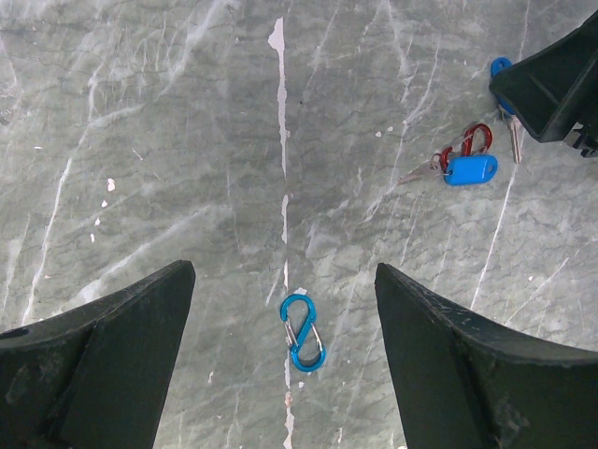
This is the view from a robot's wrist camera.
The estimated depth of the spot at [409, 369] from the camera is 10 cm.
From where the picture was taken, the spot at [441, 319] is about 9 cm away.
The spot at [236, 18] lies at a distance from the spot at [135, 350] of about 20 cm.
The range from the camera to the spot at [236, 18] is 22 cm.
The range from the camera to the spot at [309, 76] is 24 cm.
